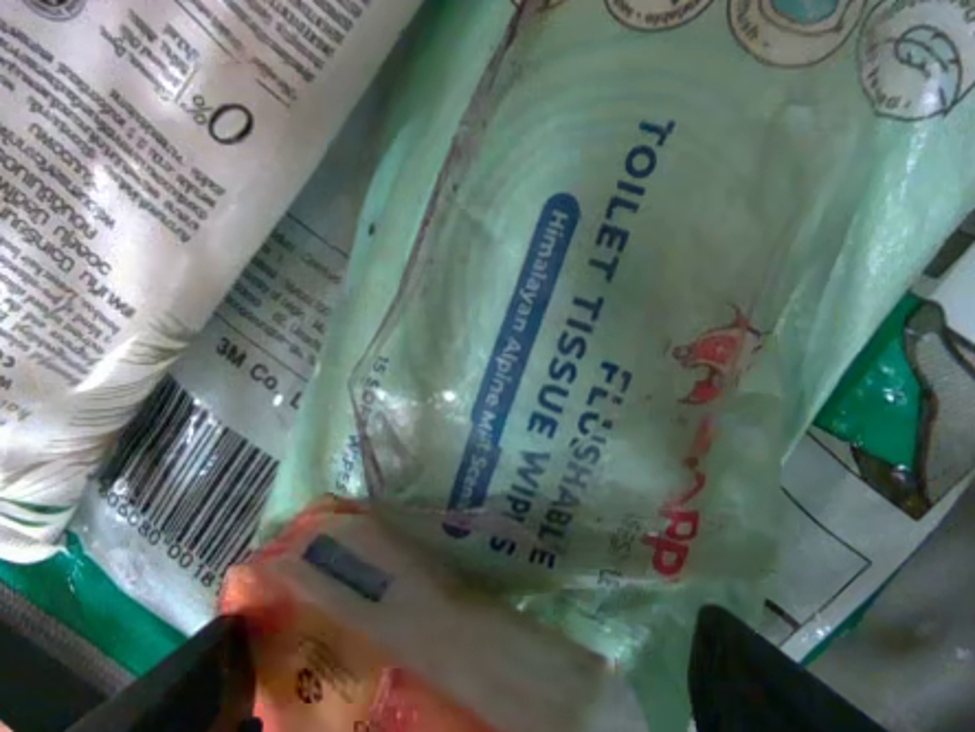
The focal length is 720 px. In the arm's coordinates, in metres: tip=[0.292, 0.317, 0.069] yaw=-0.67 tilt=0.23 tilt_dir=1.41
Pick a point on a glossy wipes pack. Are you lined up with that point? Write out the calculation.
Glossy wipes pack: pixel (695, 330)
Where the gripper would land: (469, 648)
Error right in the picture ~ 0.027 m
Error up in the picture ~ 0.042 m
Picture right, in the arm's axes = (cos(yaw), sin(yaw)) = (cos(-0.67), sin(-0.67)) = (0.784, -0.621)
Picture up, in the arm's axes = (-sin(yaw), cos(yaw)) = (0.621, 0.784)
Move = error right * picture right + error up * picture up = 0.027 * (0.784, -0.621) + 0.042 * (0.621, 0.784) = (0.047, 0.016) m
Target = tip + move = (0.292, 0.317) + (0.047, 0.016) = (0.339, 0.333) m
Distance to move = sqrt(0.047**2 + 0.016**2) = 0.050 m
Lined up (within 0.02 m)? 0.050 >= 0.02, so no
